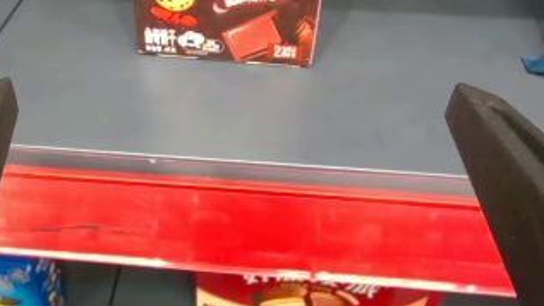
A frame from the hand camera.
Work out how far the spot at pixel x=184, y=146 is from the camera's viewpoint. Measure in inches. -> About 9.8 in.
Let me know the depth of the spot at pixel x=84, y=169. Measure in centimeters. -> About 23.9 cm.
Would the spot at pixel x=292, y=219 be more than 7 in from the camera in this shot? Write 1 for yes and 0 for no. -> 1
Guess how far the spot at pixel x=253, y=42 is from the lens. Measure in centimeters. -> About 29.1 cm.
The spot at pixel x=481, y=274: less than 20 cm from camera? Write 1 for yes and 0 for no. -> 0
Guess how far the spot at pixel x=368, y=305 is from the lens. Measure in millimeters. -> About 658 mm.
